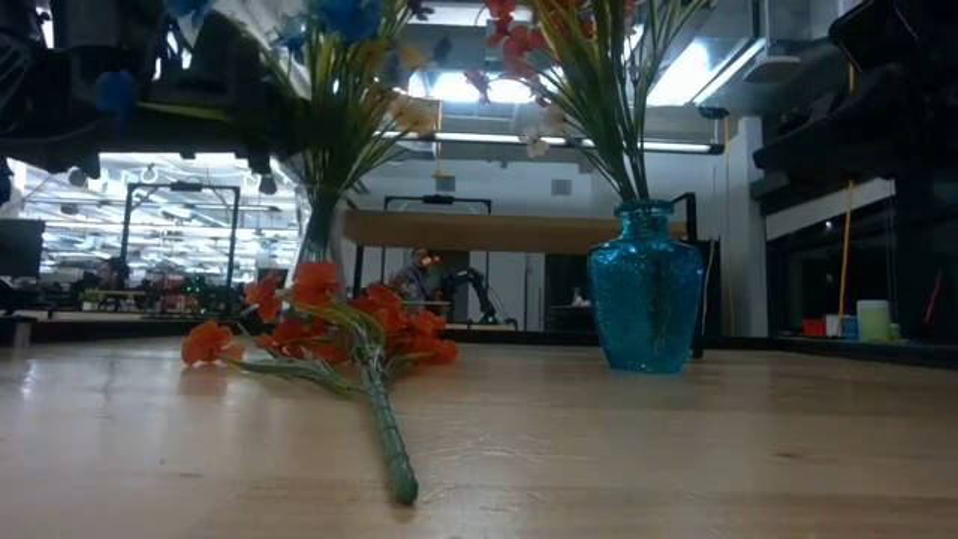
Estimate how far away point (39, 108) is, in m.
0.36
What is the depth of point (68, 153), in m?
0.36
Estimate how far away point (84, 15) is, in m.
0.36
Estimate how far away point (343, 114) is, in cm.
44.1
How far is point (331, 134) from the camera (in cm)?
43.6
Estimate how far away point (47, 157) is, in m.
0.38
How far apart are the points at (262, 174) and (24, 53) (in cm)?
18.9
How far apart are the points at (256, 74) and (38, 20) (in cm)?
23.6
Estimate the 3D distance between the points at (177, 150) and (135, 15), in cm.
10.6
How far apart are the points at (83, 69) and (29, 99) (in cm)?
4.2
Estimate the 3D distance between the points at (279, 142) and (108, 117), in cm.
11.8
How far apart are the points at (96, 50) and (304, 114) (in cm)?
15.1
